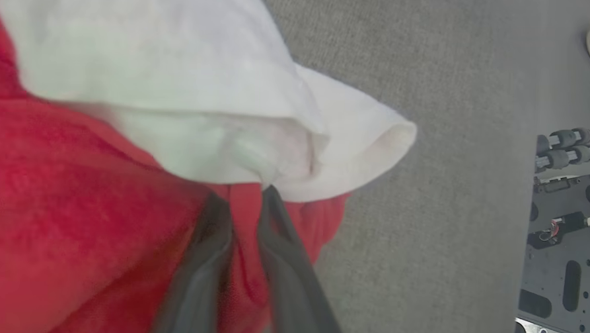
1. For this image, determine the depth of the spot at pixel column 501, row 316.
152 millimetres.
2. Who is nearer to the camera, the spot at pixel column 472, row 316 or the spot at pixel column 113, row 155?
Closer: the spot at pixel column 113, row 155
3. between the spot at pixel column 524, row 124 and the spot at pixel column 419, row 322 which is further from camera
The spot at pixel column 524, row 124.
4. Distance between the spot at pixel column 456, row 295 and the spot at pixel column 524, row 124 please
I'd say 100 millimetres.
